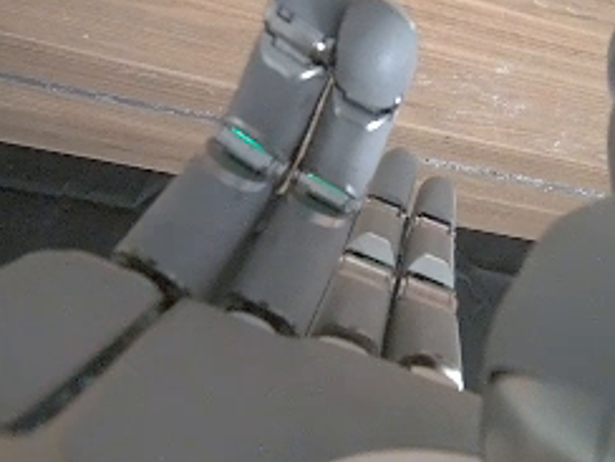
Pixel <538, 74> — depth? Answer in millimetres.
312 millimetres
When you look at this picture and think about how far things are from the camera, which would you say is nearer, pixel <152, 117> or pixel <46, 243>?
pixel <152, 117>
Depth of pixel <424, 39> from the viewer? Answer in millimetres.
300 millimetres
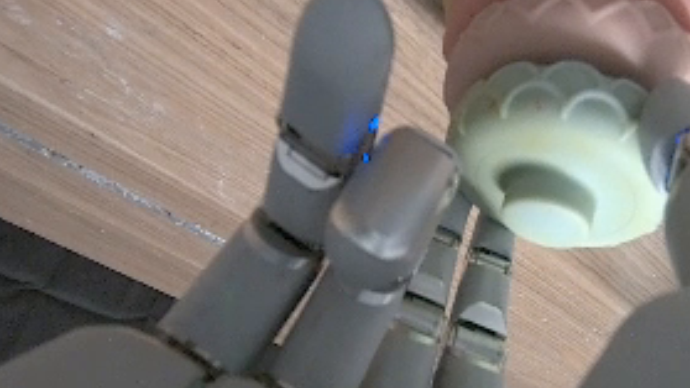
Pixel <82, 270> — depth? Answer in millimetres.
674 millimetres
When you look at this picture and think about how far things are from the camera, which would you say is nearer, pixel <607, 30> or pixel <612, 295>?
pixel <607, 30>
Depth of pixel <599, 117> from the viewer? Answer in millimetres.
115 millimetres
